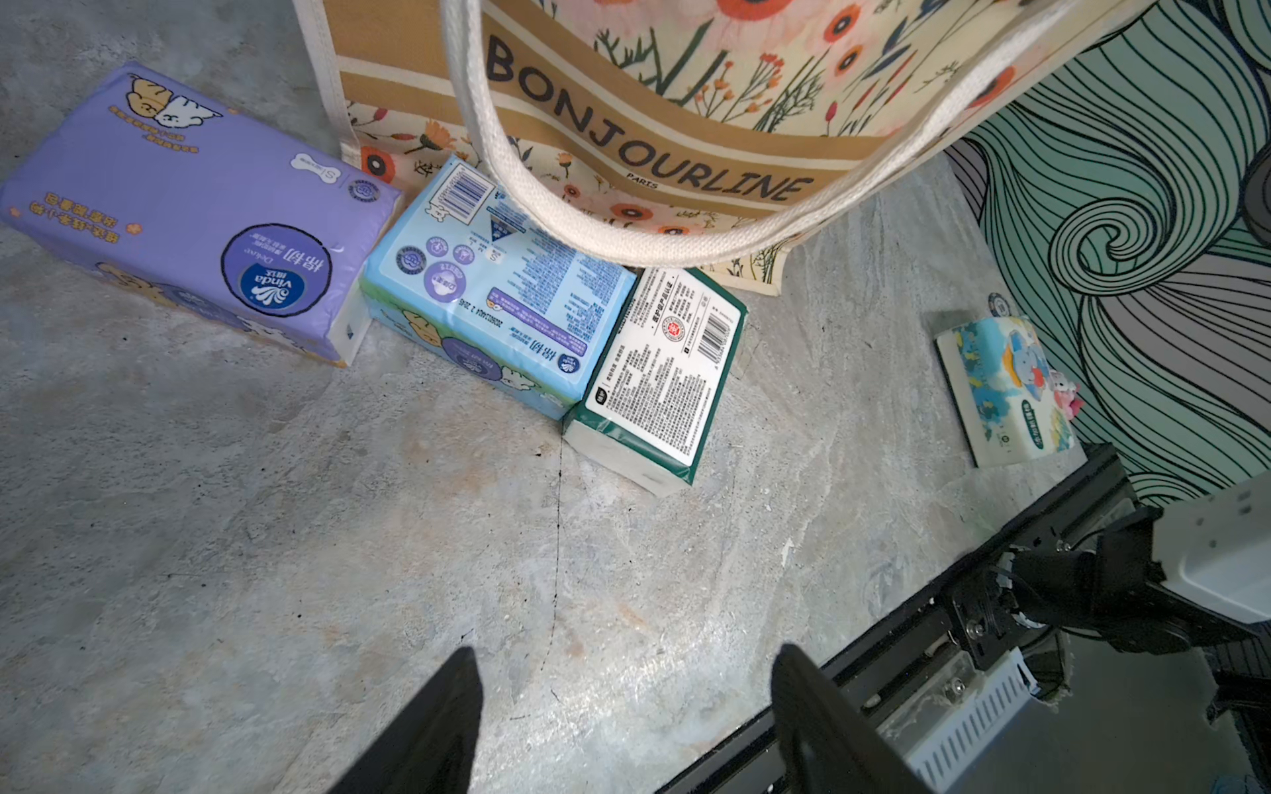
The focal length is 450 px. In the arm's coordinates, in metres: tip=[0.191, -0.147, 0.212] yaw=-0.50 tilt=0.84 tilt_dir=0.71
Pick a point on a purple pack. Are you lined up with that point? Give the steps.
Purple pack: pixel (186, 207)
Spot straight below the gripper: (507, 588)
Offset right in the image ~ -0.172 m
Offset up in the image ~ 0.174 m
Image right, in the arm's axes = (cos(yaw), sin(yaw)) = (cos(-0.50), sin(-0.50)) = (0.878, -0.479)
Image up, in the arm's axes = (-sin(yaw), cos(yaw)) = (0.479, 0.878)
Move = offset right * image right + offset up * image up = -0.172 * (0.878, -0.479) + 0.174 * (0.479, 0.878) = (-0.068, 0.235) m
Goal = tip + move = (0.191, -0.147) + (-0.068, 0.235) = (0.123, 0.088) m
Distance to move = sqrt((-0.068)**2 + 0.235**2) = 0.245 m
Lined up (within 0.02 m)? 0.245 >= 0.02, so no
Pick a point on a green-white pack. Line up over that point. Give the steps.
Green-white pack: pixel (660, 371)
Spot straight below the gripper: (507, 588)
Offset right in the image ~ 0.082 m
Offset up in the image ~ 0.126 m
Image right, in the arm's axes = (cos(yaw), sin(yaw)) = (cos(-0.50), sin(-0.50)) = (0.878, -0.479)
Image up, in the arm's axes = (-sin(yaw), cos(yaw)) = (0.479, 0.878)
Move = offset right * image right + offset up * image up = 0.082 * (0.878, -0.479) + 0.126 * (0.479, 0.878) = (0.132, 0.071) m
Goal = tip + move = (0.191, -0.147) + (0.132, 0.071) = (0.323, -0.076) m
Distance to move = sqrt(0.132**2 + 0.071**2) = 0.150 m
Lined up to begin with (within 0.02 m)? 0.150 >= 0.02, so no
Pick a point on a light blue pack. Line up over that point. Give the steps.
Light blue pack: pixel (496, 304)
Spot straight below the gripper: (507, 588)
Offset right in the image ~ -0.024 m
Offset up in the image ~ 0.151 m
Image right, in the arm's axes = (cos(yaw), sin(yaw)) = (cos(-0.50), sin(-0.50)) = (0.878, -0.479)
Image up, in the arm's axes = (-sin(yaw), cos(yaw)) = (0.479, 0.878)
Move = offset right * image right + offset up * image up = -0.024 * (0.878, -0.479) + 0.151 * (0.479, 0.878) = (0.051, 0.144) m
Goal = tip + move = (0.191, -0.147) + (0.051, 0.144) = (0.242, -0.003) m
Distance to move = sqrt(0.051**2 + 0.144**2) = 0.153 m
Lined up to begin with (within 0.02 m)? 0.153 >= 0.02, so no
